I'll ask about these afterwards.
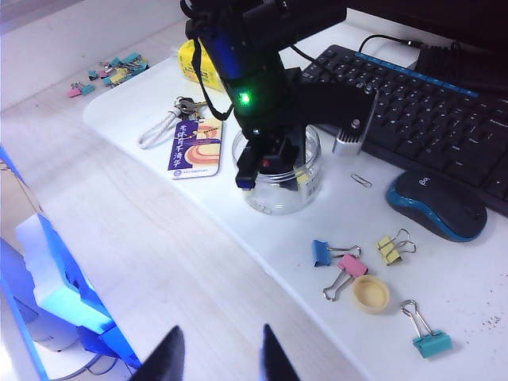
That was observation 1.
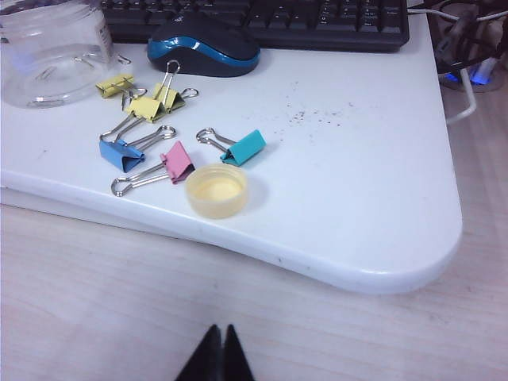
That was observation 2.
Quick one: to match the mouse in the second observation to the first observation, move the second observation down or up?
Down.
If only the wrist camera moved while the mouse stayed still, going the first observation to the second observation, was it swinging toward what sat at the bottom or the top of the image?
The bottom.
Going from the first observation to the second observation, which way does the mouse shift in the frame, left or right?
Left.
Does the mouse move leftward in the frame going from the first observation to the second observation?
Yes.
